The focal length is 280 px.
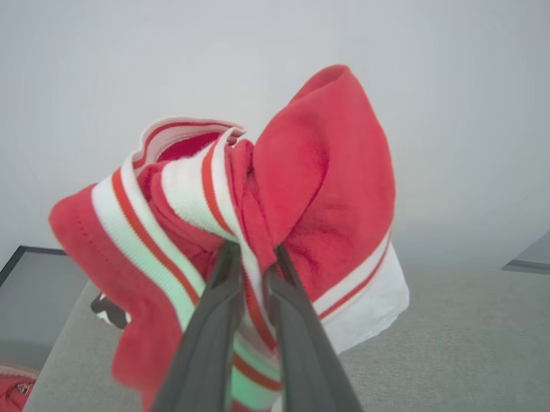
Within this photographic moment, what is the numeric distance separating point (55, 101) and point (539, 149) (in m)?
0.796

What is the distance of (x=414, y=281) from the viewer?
1.370 feet

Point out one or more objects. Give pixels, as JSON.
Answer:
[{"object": "garment", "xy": [327, 172]}]

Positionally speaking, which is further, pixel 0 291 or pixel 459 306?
pixel 0 291

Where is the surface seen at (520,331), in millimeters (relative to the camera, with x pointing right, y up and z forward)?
(324, -167, 379)

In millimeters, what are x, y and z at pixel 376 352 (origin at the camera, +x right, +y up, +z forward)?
(120, -176, 345)

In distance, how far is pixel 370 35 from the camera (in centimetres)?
34.1

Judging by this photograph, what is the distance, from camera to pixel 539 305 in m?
0.411

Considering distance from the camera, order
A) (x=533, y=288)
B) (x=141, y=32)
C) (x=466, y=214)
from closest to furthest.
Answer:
(x=141, y=32) → (x=533, y=288) → (x=466, y=214)

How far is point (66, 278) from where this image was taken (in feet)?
2.444

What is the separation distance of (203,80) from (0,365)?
0.642 m

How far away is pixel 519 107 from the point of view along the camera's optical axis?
1.332ft

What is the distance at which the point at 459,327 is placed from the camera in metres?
0.377

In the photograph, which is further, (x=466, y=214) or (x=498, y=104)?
(x=466, y=214)

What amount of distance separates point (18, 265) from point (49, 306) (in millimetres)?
184

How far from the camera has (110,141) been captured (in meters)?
0.492

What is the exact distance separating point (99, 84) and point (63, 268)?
0.618m

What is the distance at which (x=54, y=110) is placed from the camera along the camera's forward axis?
1.445 ft
